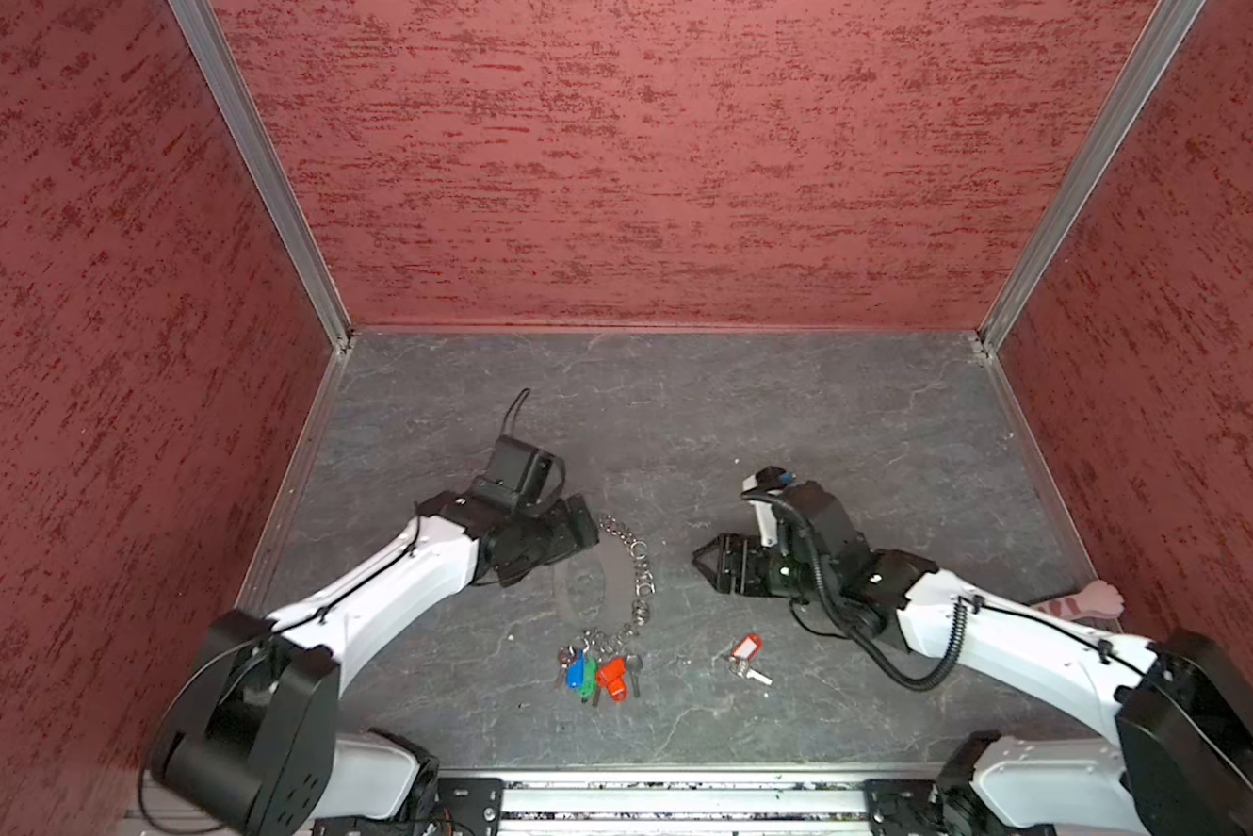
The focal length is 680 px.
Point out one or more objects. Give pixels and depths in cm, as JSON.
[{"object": "red key tag with key", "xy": [749, 647], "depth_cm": 87.3}]
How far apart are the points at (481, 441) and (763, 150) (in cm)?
61.4
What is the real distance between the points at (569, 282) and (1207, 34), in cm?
91.3
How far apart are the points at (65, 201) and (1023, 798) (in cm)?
105.9
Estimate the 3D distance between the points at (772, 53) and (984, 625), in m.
0.72
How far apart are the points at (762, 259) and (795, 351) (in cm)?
17.7
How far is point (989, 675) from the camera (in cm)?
54.8
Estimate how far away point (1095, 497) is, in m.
1.01
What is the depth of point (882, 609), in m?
0.61
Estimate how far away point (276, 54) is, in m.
0.90
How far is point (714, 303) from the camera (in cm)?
122.9
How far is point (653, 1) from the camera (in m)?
0.83
